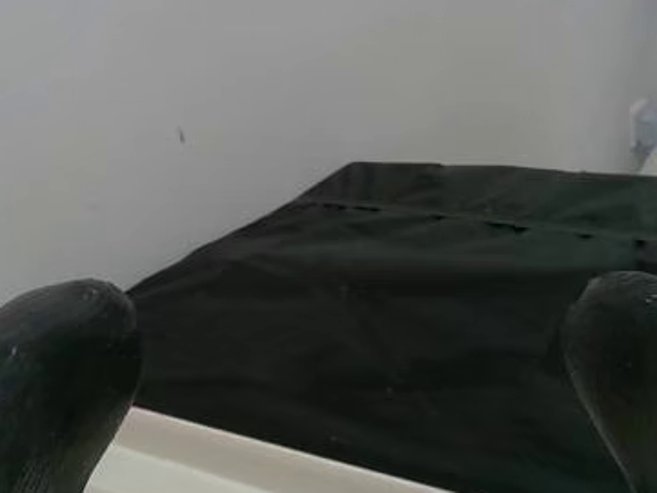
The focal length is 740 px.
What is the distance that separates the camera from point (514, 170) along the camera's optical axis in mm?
686

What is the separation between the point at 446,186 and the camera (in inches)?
26.52

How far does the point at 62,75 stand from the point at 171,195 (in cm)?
13.2

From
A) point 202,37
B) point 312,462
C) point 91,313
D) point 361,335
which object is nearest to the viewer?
point 91,313

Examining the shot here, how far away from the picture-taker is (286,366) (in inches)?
17.24

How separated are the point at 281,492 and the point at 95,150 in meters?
0.31

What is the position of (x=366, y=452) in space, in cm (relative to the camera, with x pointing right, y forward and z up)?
(1.9, 35.6, -10.0)

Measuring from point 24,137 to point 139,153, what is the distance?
0.315 feet

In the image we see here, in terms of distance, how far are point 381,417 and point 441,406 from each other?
0.03 m

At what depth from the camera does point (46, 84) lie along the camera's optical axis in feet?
1.64

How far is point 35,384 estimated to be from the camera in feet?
0.23

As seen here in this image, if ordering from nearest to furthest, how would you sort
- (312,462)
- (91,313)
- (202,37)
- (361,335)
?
(91,313), (312,462), (361,335), (202,37)

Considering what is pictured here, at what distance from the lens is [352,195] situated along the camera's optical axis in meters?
0.69

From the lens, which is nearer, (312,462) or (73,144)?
(312,462)

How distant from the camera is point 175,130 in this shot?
590 millimetres

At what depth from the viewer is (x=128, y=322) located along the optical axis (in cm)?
9.3

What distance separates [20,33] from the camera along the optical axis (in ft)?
1.58

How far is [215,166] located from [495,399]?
343 millimetres

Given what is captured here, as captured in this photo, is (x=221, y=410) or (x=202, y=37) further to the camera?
(x=202, y=37)

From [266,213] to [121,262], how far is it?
0.547ft

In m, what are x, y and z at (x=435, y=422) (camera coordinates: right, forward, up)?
(0.054, 0.370, -0.089)

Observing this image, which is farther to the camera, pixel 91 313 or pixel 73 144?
pixel 73 144

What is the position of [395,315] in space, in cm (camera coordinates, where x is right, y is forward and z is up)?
(4.3, 46.9, -4.4)
